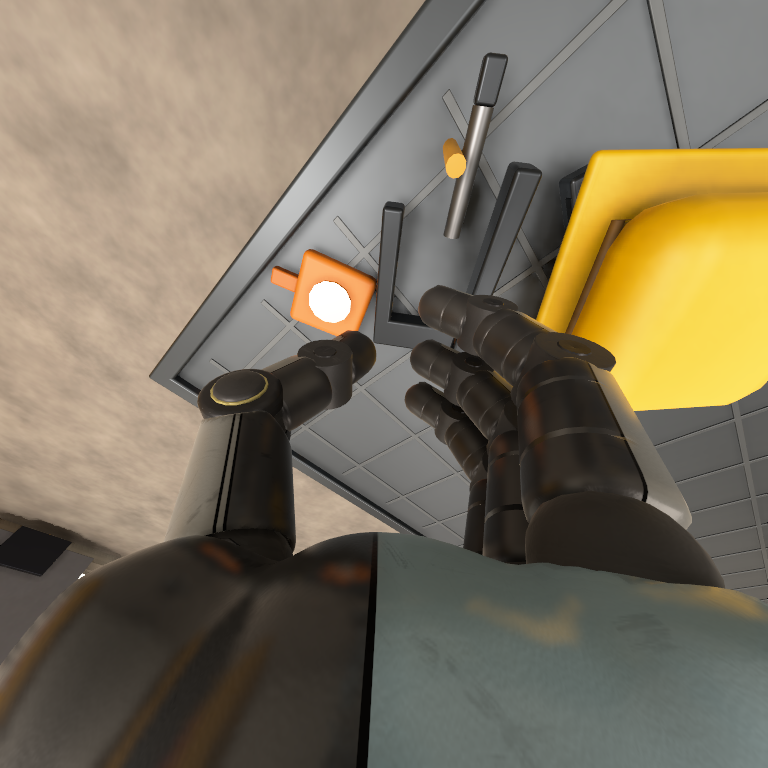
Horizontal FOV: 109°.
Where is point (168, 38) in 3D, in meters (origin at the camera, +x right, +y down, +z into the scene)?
(-0.598, -0.959, 0.756)

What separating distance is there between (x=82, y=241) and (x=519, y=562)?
171.3cm

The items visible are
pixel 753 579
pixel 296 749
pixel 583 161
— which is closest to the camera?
pixel 296 749

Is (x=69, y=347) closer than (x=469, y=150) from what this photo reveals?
No

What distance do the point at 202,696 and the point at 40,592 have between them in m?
4.241

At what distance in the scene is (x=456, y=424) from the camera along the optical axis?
145 millimetres

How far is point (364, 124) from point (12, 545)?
4.204 m

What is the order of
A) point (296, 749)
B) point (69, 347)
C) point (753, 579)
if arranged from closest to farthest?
1. point (296, 749)
2. point (753, 579)
3. point (69, 347)

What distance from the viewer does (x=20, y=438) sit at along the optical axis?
1.869m

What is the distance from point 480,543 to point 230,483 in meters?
0.085

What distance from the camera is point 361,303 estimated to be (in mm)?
334

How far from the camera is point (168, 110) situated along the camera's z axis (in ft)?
2.768

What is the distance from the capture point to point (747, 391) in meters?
0.290

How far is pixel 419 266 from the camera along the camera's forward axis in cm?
32.6

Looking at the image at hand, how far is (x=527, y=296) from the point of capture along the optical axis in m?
0.340

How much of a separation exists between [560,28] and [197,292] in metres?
1.365

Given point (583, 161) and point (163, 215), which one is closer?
point (583, 161)

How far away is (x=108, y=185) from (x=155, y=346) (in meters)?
0.673

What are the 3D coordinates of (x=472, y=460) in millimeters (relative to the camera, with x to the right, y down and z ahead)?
(42, 37, 131)

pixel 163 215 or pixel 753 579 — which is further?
pixel 163 215

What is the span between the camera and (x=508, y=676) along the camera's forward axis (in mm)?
22

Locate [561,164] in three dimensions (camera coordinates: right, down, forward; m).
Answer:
(0.172, -0.213, 0.264)

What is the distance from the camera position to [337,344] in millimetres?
136
